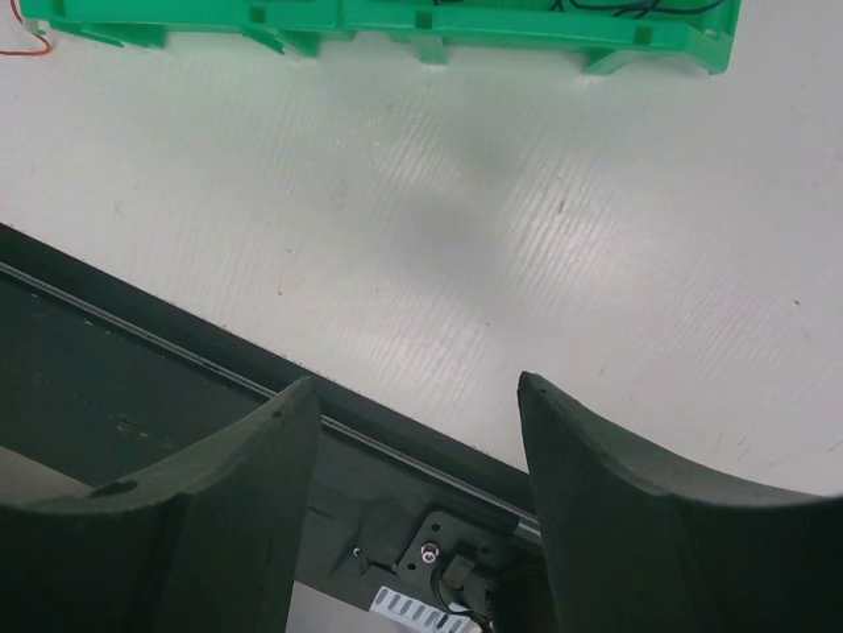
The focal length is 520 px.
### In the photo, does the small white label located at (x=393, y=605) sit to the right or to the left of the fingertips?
Left.

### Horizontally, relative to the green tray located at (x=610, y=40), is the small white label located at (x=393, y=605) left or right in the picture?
Left.

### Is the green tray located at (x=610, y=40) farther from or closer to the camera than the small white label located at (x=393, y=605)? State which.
Closer.

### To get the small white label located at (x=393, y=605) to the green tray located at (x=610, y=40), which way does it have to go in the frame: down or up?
Up.

